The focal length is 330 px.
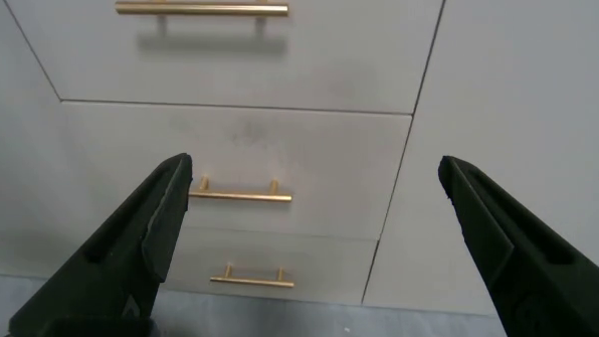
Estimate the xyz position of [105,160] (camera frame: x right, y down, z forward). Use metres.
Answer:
(-0.268, -0.011, 0.445)

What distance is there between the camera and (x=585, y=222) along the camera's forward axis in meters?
0.51

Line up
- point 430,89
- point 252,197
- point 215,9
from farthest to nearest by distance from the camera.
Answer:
point 252,197, point 430,89, point 215,9

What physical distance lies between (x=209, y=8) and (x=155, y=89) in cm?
12.6

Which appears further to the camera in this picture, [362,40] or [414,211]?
[414,211]

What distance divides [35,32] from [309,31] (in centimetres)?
27.2

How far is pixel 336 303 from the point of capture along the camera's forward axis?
73.5cm

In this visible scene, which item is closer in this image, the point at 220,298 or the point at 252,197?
the point at 252,197

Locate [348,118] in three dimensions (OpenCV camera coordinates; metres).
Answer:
(0.056, -0.058, 0.383)

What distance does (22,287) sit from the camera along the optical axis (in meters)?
0.79

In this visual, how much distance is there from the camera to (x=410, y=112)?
1.230ft

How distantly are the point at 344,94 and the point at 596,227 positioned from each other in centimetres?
48.5

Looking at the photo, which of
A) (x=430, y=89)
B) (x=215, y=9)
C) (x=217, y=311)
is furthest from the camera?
(x=217, y=311)

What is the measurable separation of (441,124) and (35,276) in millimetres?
944

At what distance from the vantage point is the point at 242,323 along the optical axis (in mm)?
713

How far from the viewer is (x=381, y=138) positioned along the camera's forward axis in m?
0.40

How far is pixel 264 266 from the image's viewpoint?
2.067ft

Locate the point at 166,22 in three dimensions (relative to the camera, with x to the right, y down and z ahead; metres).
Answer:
(-0.127, -0.139, 0.312)

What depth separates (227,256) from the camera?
0.61 metres

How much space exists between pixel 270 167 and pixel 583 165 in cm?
40.5

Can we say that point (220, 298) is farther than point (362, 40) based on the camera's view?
Yes

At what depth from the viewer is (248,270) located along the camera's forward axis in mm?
649

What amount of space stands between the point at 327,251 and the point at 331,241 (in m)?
0.03
